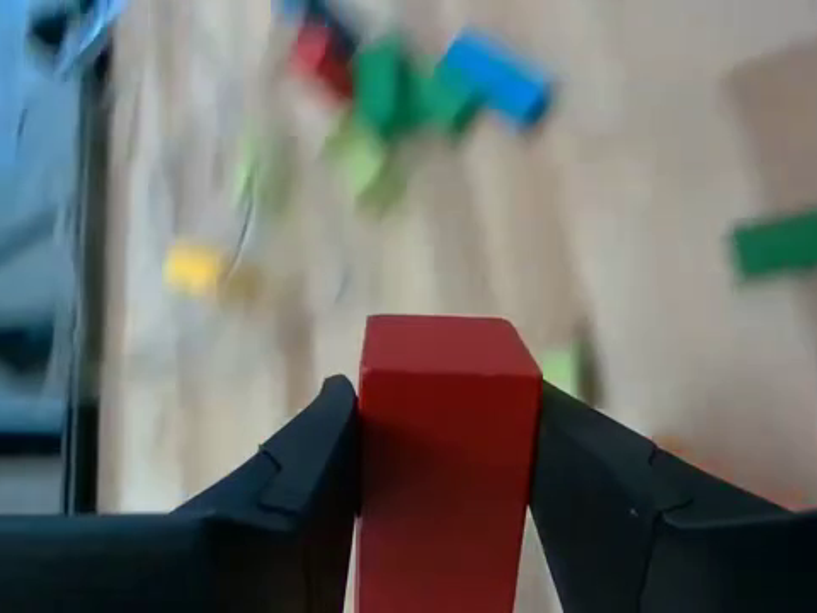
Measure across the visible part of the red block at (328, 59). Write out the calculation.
Real span ≈ 4.1 cm
Edge pixels: (297, 38), (352, 76)
Apparent span = √((352 − 297)² + (76 − 38)²) = 67 px
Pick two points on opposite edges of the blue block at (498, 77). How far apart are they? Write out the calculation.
Real span ≈ 3.1 cm
Edge pixels: (483, 99), (515, 55)
Apparent span = √((515 − 483)² + (99 − 55)²) = 54 px
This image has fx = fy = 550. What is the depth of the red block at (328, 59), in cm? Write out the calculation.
Depth = focal length × real span ÷ apparent span = 550 × 4.1 ÷ 67 = 33.7 cm
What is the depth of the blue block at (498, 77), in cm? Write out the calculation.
Depth = focal length × real span ÷ apparent span = 550 × 3.1 ÷ 54 = 31.6 cm
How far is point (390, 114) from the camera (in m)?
0.34
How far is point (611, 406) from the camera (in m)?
0.27
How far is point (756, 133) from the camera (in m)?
0.26
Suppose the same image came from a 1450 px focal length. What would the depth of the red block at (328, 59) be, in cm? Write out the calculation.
Depth = focal length × real span ÷ apparent span = 1450 × 4.1 ÷ 67 = 88.7 cm
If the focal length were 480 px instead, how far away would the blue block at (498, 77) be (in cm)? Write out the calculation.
Depth = focal length × real span ÷ apparent span = 480 × 3.1 ÷ 54 = 27.6 cm
